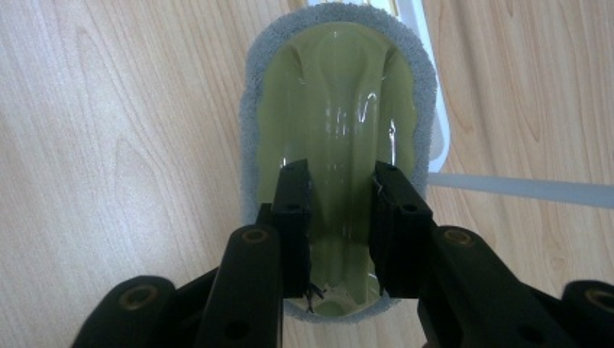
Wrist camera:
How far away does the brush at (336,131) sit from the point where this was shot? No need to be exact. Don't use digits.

nine centimetres

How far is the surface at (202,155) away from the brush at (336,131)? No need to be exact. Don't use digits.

eleven centimetres

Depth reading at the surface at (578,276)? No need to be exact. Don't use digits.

twenty-seven centimetres

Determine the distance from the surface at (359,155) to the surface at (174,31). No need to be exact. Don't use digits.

fourteen centimetres

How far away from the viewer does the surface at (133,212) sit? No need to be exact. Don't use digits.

seventeen centimetres

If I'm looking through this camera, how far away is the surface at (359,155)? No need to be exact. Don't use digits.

nine centimetres

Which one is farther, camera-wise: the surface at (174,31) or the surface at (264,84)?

the surface at (174,31)

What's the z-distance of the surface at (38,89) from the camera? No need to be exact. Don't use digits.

sixteen centimetres

